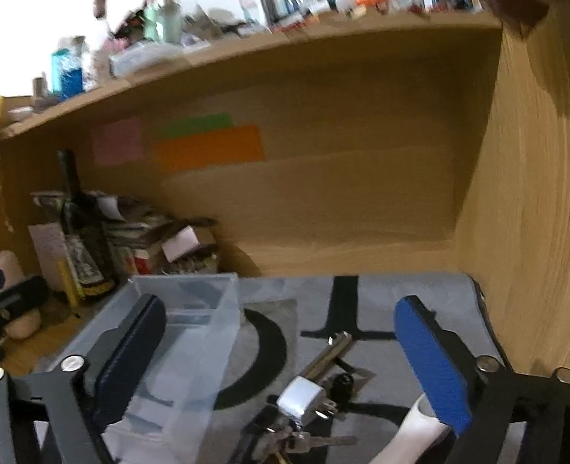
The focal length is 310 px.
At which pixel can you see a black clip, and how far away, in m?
(239, 463), 0.186 m

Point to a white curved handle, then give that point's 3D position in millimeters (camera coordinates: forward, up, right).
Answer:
(392, 452), at (180, -168, 82)

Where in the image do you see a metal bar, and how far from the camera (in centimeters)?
(329, 355), 33.0 centimeters

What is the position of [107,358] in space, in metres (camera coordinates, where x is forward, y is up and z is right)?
(0.070, -0.036, -0.049)

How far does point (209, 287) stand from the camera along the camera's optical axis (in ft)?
1.340

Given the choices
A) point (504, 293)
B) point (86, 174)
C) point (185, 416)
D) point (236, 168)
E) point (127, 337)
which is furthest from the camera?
point (86, 174)

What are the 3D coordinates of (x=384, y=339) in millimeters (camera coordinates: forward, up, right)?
(349, -133, 122)

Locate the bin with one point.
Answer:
(206, 326)

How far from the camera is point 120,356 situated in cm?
7.4

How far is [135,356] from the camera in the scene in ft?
0.269

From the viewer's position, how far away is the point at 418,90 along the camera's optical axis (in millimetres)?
424

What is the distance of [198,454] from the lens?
0.220 m

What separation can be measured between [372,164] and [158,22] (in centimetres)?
41.3

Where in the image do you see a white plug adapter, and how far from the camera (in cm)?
(302,401), 24.7 cm

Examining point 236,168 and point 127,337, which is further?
point 236,168

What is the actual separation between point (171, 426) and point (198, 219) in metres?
0.423

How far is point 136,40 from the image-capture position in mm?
411

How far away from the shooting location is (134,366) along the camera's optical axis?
0.081 m

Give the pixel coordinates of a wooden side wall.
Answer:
[563, 236]

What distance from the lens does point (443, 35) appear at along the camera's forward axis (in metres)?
0.243

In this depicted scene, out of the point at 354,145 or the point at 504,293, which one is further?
the point at 354,145

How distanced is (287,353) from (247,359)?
0.160ft

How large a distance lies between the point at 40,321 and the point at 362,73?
2.367 ft
